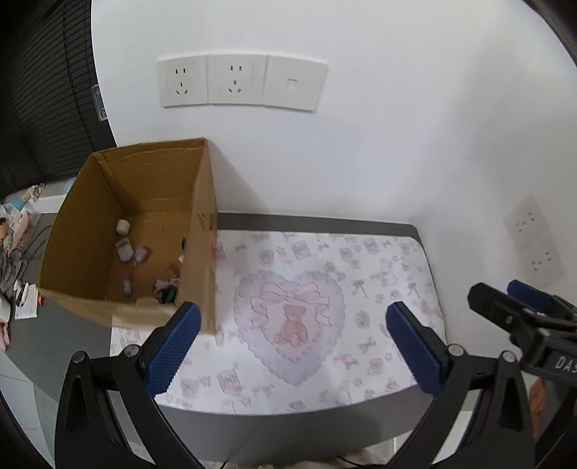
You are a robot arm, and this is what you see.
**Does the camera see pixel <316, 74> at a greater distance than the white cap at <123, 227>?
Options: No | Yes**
No

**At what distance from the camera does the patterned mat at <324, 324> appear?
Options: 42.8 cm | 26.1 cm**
42.8 cm

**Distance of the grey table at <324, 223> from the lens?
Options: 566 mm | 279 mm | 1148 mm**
566 mm

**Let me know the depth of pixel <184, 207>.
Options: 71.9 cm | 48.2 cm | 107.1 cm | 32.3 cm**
48.2 cm

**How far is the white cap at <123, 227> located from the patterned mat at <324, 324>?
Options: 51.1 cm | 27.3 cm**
51.1 cm

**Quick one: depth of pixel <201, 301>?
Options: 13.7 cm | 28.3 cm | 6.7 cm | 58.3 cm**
28.3 cm

